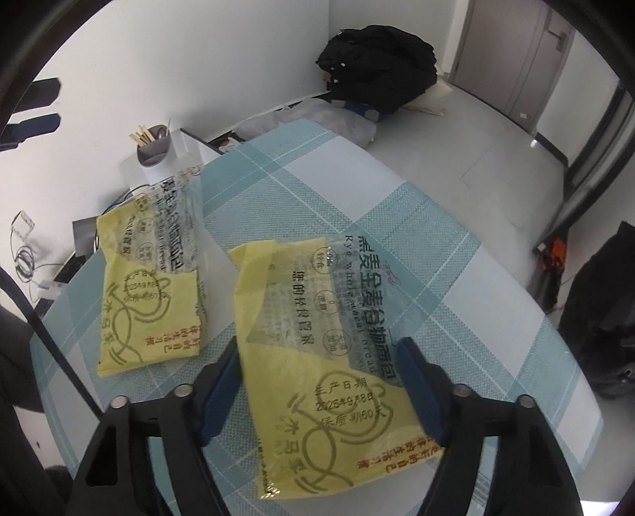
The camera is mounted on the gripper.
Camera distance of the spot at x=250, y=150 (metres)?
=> 0.182 metres.
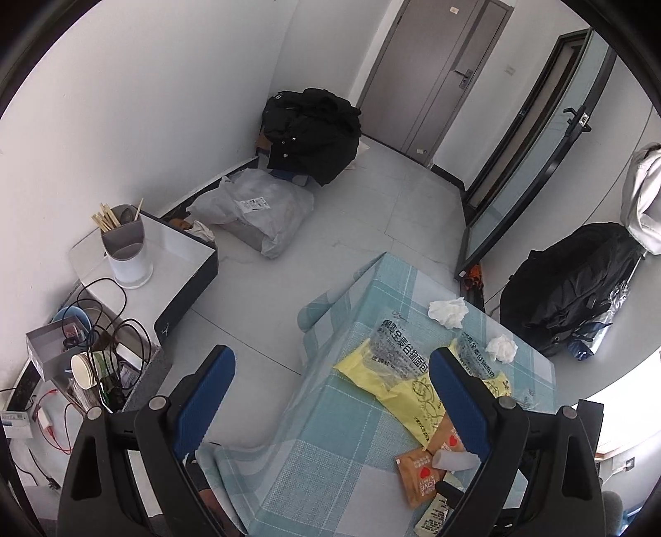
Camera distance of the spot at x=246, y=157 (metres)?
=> 1.016 metres.
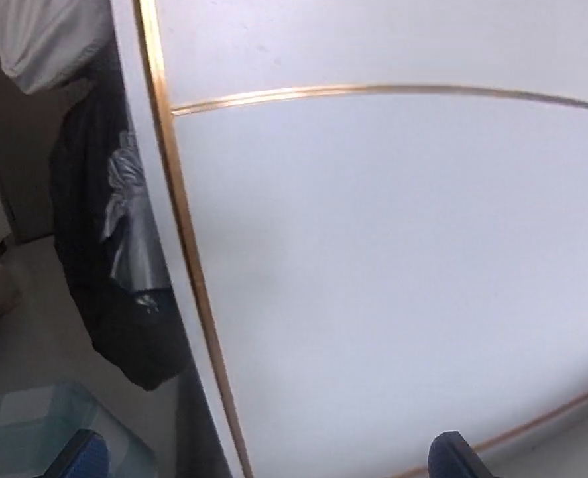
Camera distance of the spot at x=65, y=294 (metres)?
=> 1.520 metres.
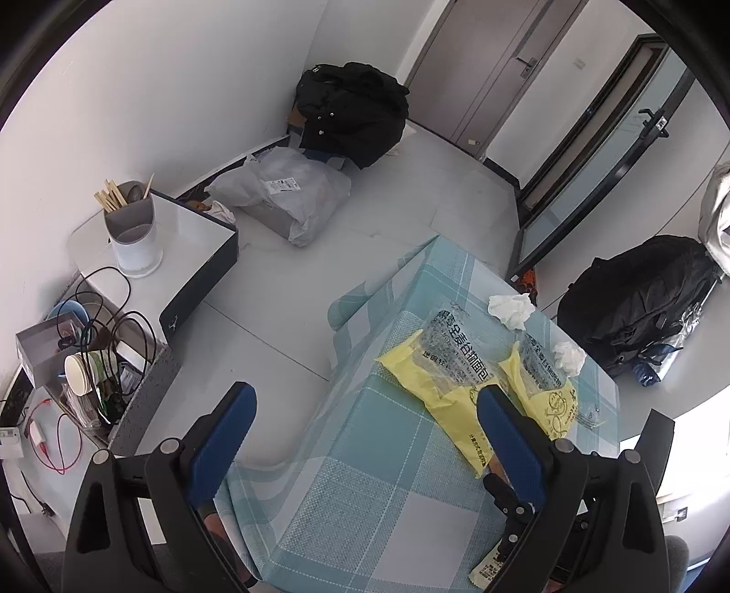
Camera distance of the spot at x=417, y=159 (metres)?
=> 1.459 metres.
